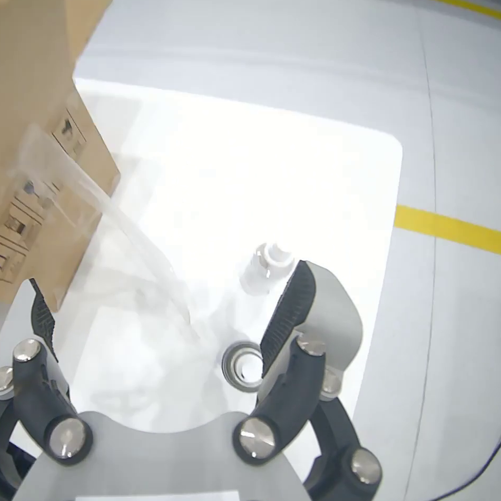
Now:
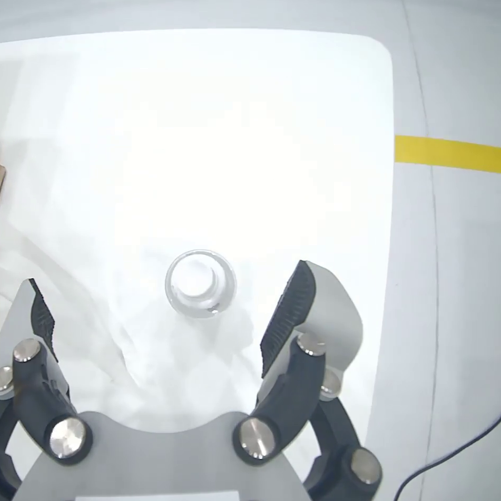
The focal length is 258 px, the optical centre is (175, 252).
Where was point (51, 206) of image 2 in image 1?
[151, 205]
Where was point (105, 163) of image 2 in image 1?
[195, 184]
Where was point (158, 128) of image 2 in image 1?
[236, 168]
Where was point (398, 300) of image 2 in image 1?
[393, 350]
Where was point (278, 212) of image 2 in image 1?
[311, 237]
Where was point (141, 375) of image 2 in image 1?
[201, 330]
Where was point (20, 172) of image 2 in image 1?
[131, 178]
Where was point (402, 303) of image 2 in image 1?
[396, 353]
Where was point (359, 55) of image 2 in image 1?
[379, 145]
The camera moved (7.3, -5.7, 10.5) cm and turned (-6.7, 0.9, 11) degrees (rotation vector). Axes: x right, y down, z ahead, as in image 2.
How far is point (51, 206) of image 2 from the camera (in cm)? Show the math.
Same point in image 1: (151, 205)
Lens distortion: small
With the camera's turn undone = (151, 205) rotated by (6.7, -0.9, -11) degrees = (134, 179)
Shift in x = 134 - 51 = 83 px
Pixels from centre = 134 - 175 = -41 px
Depth = (focal length × move right - pixels from centre × move ahead) / shift = (258 × 7.3 - (-41) × 10.5) / 83 = (1883.4 - (-430.5)) / 83 = 2313.9 / 83 = 27.9 cm
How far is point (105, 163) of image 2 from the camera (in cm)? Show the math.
Same point in image 1: (195, 184)
Lens distortion: small
With the camera's turn undone = (195, 184) rotated by (6.7, -0.9, -11) degrees = (175, 148)
Shift in x = 175 - 105 = 70 px
Pixels from centre = 175 - 175 = 0 px
Depth = (focal length × move right - pixels from centre × move ahead) / shift = (258 × 7.3 - 0 × 10.5) / 70 = (1883.4 - 0) / 70 = 1883.4 / 70 = 26.9 cm
